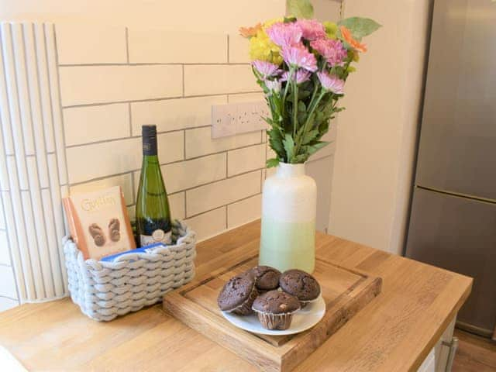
Measured point to point, the wine bottle @ x=152, y=195 and the white plate @ x=297, y=322 are 0.44 m apart.
The flower bouquet @ x=304, y=77 sits 1.42 m from the camera.
The green and white vase @ x=289, y=219 lies at roughly 1.55 m from the camera.
In this image, the depth of the wine bottle @ x=152, y=195 is roughly 1.57 m.
Relative to the camera, the blue packet in basket @ x=132, y=251 sits at a depth of 1.46 m.
The image puts the white plate @ x=297, y=322 at a depth of 1.38 m.
